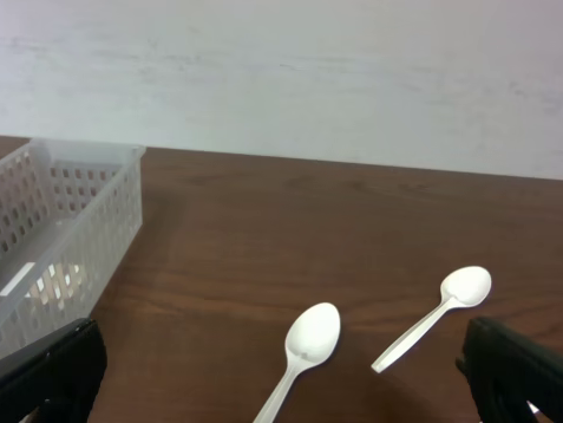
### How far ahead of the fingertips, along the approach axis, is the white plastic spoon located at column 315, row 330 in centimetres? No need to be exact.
16 centimetres.

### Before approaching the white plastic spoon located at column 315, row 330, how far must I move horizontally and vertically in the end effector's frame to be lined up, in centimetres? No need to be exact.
Right: 3 centimetres / down: 14 centimetres.

